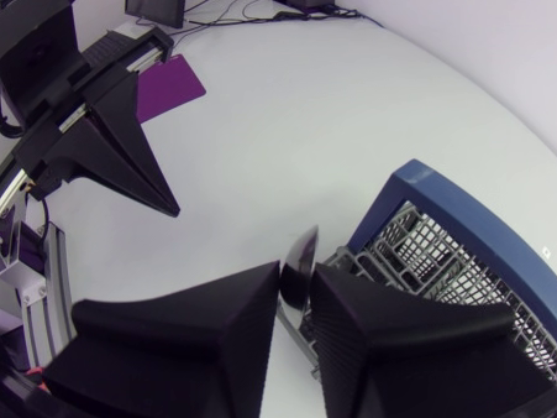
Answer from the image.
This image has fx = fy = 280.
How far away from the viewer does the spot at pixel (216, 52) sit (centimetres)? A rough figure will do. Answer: Looks like 60 centimetres.
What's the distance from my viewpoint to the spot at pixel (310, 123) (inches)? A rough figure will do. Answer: The depth is 17 inches.
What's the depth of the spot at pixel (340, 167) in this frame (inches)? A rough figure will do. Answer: The depth is 15 inches.
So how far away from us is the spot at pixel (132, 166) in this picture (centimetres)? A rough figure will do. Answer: 13 centimetres from the camera.
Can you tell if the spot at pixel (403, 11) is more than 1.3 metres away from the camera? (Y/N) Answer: N.
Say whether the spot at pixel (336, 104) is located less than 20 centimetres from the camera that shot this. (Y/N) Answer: N.
